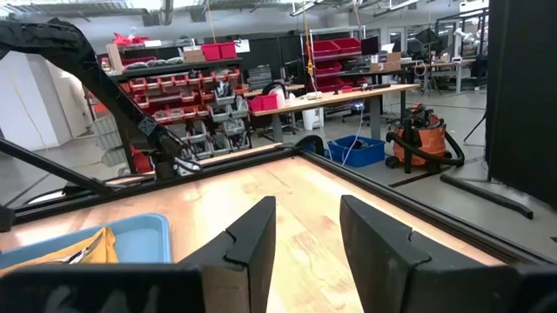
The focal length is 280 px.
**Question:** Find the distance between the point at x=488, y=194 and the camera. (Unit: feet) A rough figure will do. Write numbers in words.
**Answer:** Six feet

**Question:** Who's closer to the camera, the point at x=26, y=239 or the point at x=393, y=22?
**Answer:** The point at x=26, y=239

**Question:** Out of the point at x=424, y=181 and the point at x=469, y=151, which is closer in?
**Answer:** The point at x=424, y=181

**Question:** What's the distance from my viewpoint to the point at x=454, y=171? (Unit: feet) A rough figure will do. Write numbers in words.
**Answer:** Eight feet

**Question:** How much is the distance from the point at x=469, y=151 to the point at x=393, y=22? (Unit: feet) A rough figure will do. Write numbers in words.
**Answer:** Eleven feet

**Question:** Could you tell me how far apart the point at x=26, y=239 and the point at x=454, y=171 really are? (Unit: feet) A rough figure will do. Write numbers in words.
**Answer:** Nine feet

